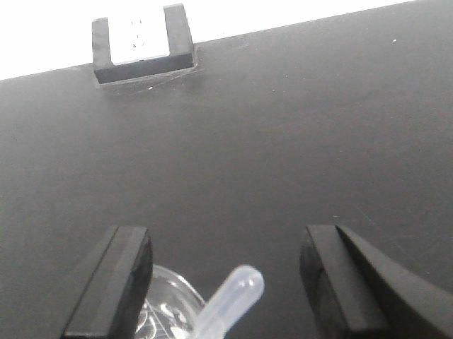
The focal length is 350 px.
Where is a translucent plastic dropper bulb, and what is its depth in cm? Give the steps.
Pixel: (234, 293)
Opposite edges: (212, 296), (239, 319)
Apparent size = √((239 - 212)² + (319 - 296)²) = 35 px
Physical size ≈ 1.2 cm
Distance = focal length × physical size / apparent size = 350 × 1.2 / 35 = 12.0 cm
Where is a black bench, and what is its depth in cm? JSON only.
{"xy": [284, 126], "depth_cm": 38.0}
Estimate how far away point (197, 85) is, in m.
0.48
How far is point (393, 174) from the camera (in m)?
0.30
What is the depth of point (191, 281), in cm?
25.6
